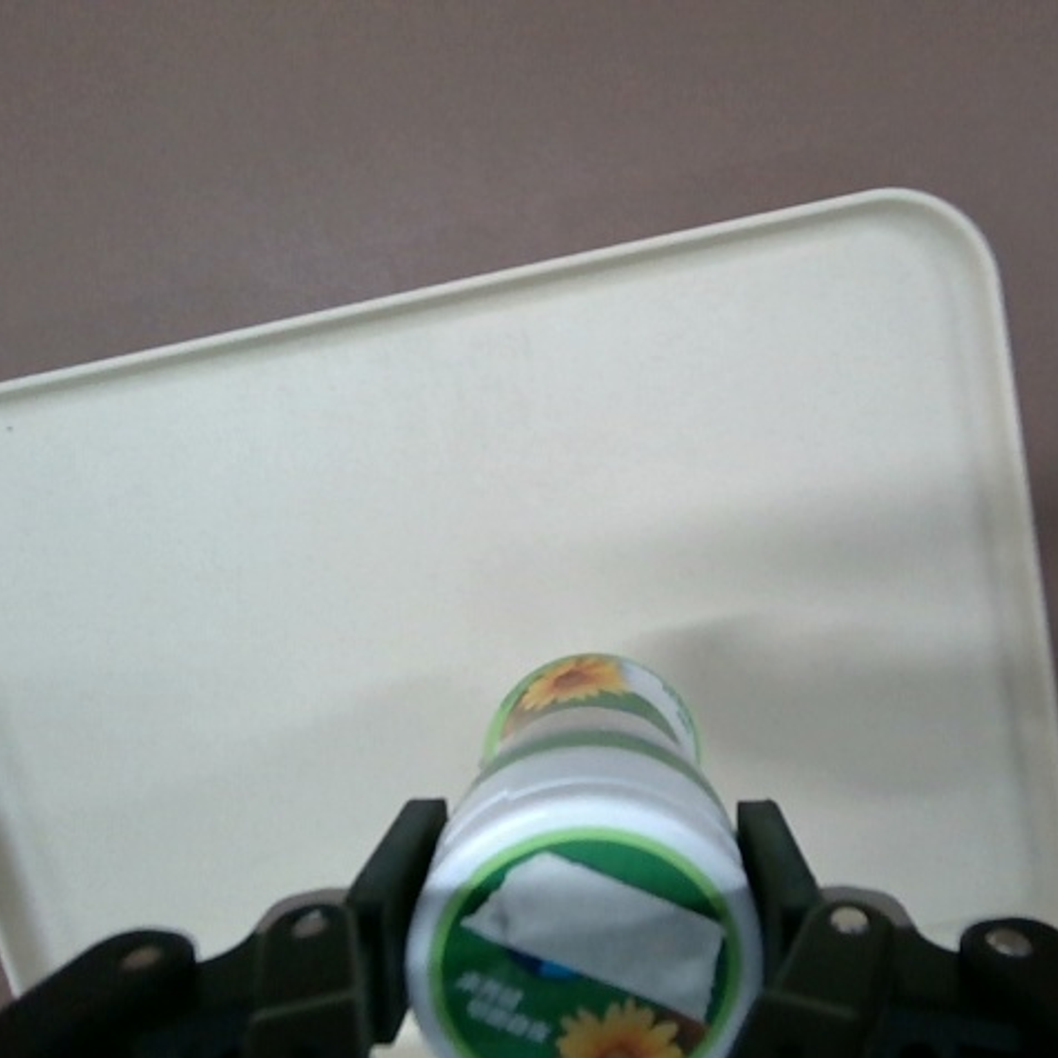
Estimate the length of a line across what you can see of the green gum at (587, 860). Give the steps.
Actual span ≈ 4.5 cm
Endpoints: (434, 860), (741, 860)
Span in pixels = 741 − 434 = 307 px
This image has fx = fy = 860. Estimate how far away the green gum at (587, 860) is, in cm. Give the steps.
Depth = focal length × actual span / span in pixels = 860 × 4.5 / 307 = 12.6 cm
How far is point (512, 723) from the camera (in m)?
0.190
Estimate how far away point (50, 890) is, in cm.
31.5
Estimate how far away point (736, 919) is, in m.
0.125
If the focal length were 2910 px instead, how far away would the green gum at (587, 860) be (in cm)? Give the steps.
Depth = focal length × actual span / span in pixels = 2910 × 4.5 / 307 = 42.7 cm
